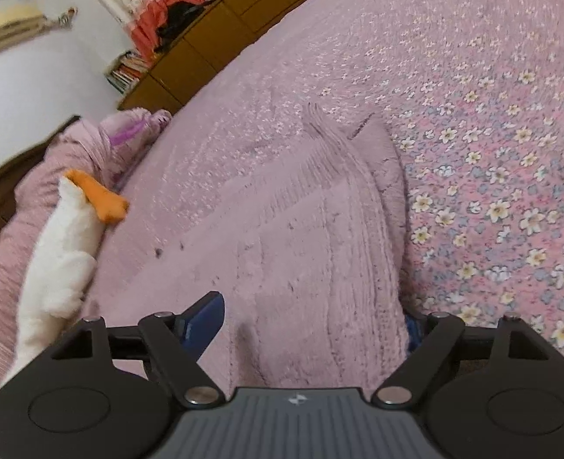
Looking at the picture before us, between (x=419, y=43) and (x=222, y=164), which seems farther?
(x=222, y=164)

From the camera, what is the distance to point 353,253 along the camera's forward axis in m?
0.136

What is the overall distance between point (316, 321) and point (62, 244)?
838mm

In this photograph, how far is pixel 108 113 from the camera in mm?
2236

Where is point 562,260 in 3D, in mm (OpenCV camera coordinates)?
(109, 13, 91)

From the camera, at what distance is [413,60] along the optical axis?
0.245 meters

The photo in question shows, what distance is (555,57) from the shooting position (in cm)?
13.0

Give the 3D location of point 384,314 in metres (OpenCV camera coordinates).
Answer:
(0.037, 0.030, 0.110)

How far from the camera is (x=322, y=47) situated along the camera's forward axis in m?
0.465

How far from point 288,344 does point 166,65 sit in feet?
8.128

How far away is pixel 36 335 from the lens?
1.989ft

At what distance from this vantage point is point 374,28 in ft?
1.202

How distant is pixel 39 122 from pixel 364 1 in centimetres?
210.1

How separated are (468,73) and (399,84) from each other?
0.064 meters

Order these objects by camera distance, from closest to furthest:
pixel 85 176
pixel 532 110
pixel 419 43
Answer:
pixel 532 110 < pixel 419 43 < pixel 85 176

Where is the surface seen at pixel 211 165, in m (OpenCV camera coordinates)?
(-0.107, -0.096, 0.479)

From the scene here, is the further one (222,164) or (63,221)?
(63,221)

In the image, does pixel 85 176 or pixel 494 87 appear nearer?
pixel 494 87

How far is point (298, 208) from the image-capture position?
0.184 m

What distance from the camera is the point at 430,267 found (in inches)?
5.47

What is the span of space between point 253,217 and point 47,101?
7.857 ft

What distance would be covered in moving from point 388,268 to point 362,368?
40mm

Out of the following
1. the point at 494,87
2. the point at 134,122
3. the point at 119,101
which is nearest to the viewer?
the point at 494,87
